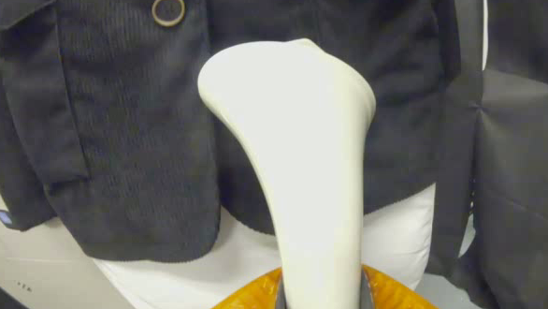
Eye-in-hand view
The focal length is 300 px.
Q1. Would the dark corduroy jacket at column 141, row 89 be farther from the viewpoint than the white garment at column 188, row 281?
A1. no

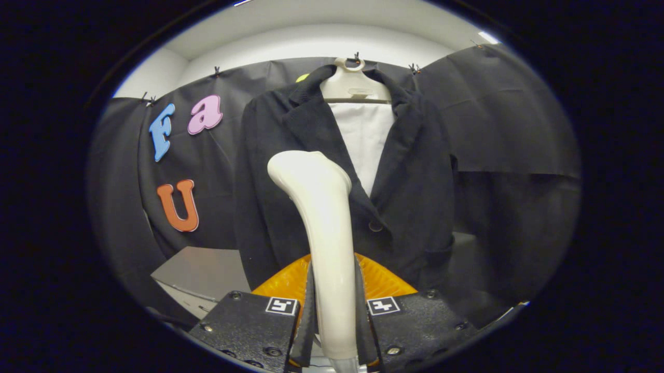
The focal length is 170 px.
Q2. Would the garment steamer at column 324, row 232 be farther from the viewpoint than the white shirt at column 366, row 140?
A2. no

